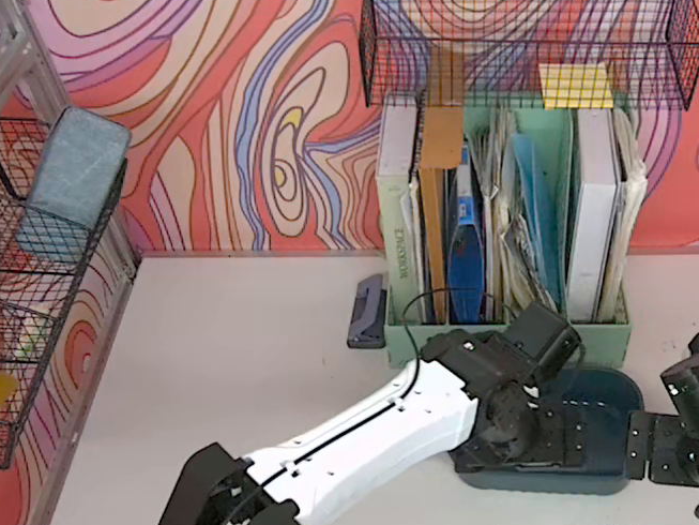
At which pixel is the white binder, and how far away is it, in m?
(595, 179), 0.938 m
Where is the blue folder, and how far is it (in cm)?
(467, 253), 97.8 cm
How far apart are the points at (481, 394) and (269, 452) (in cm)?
16.8
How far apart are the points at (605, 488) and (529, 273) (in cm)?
28.2
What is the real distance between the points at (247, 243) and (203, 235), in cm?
6.7
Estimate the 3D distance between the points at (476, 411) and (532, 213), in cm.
38.3
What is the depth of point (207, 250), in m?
1.26
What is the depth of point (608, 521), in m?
0.95
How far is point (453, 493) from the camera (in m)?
0.98
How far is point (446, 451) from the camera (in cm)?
60.8
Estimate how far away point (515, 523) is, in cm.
95.7
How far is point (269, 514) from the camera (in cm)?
50.0
